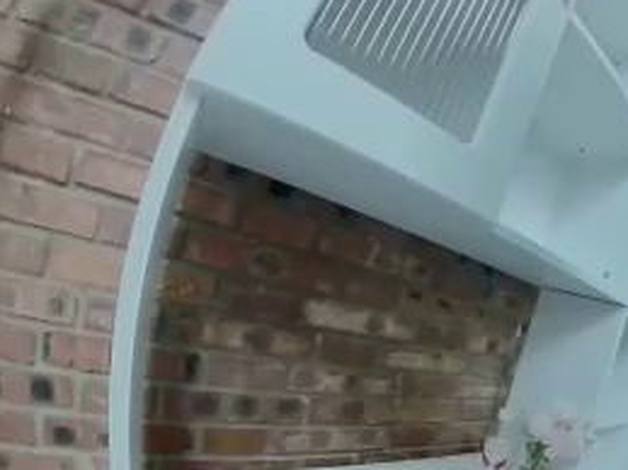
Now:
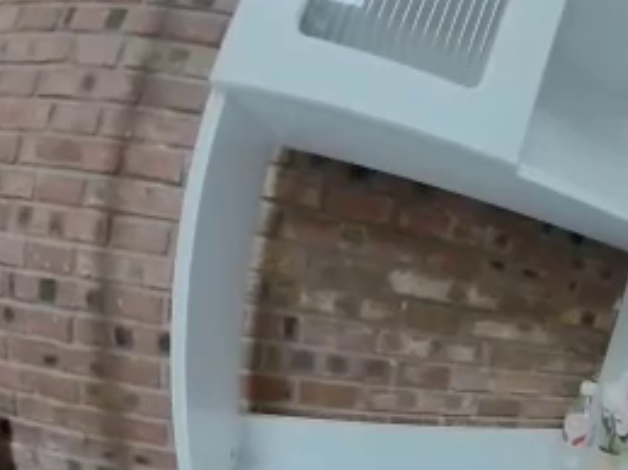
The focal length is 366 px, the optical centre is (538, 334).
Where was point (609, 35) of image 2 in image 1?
[552, 88]
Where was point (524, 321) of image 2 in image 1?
[436, 350]
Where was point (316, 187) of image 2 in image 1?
[230, 202]
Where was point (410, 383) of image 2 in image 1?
[324, 421]
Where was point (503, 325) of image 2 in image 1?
[416, 356]
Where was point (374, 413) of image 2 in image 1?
[285, 456]
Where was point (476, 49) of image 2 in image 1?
[470, 103]
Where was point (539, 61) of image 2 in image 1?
[522, 124]
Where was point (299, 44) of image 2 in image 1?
[303, 60]
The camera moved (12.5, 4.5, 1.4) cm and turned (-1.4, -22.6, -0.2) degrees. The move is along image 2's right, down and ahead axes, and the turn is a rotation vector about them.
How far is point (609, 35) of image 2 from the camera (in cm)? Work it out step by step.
In image 1: (552, 88)
Lens distortion: too large to triangulate
Depth ≈ 49.5 cm
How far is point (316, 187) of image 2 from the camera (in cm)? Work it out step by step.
In image 1: (230, 202)
Lens distortion: too large to triangulate
Depth ≈ 53.2 cm
